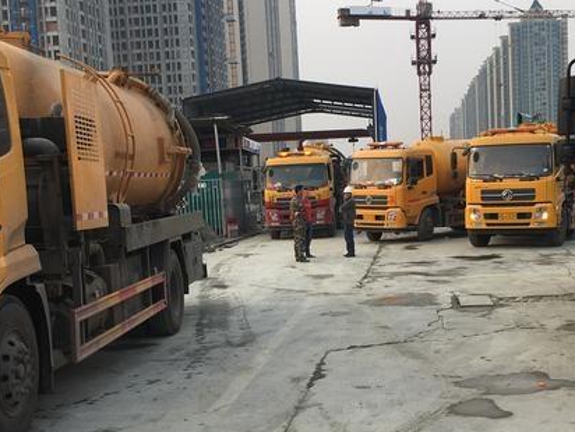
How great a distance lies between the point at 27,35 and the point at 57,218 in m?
1.77

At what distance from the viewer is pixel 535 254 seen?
1667cm

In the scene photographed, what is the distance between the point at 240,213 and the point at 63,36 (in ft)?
195

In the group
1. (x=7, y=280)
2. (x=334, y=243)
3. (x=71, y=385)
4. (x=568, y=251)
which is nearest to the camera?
(x=7, y=280)

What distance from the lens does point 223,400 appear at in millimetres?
6323

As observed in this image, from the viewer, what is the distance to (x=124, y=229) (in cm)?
761

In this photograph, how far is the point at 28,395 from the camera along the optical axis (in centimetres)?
556

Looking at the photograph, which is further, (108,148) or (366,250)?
(366,250)

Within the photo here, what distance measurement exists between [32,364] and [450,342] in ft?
13.9

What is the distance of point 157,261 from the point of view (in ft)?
29.8

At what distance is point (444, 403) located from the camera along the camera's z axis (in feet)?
18.9

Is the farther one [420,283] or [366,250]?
[366,250]

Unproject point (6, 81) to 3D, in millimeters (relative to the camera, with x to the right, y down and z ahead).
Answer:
(-1978, -941, 5826)

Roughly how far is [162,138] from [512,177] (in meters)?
10.2

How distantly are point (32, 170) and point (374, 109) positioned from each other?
99.1 feet

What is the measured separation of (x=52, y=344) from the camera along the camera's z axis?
6.15m

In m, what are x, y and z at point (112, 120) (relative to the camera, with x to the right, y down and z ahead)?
(-1.69, -0.91, 7.85)

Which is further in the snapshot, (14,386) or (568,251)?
(568,251)

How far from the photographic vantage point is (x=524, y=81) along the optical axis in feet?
208

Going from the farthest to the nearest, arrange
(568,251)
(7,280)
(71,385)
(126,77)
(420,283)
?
(568,251) > (420,283) > (126,77) > (71,385) > (7,280)

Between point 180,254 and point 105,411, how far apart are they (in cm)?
414

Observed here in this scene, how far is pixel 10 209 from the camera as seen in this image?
5582 mm

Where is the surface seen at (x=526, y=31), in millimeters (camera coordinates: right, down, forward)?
(21512, -16604, 69735)
